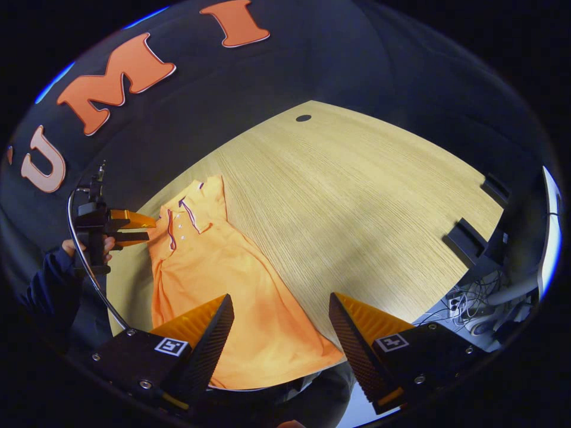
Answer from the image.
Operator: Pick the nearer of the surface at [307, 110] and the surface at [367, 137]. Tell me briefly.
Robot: The surface at [367, 137] is nearer the lens.
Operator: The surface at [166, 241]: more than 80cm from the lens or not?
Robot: nope
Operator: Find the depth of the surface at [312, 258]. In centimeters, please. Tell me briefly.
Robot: Roughly 26.8cm from the viewpoint.
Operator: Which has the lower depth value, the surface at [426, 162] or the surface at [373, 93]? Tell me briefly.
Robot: The surface at [426, 162] is nearer the lens.
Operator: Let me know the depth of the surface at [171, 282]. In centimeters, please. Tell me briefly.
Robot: Roughly 30.9cm from the viewpoint.
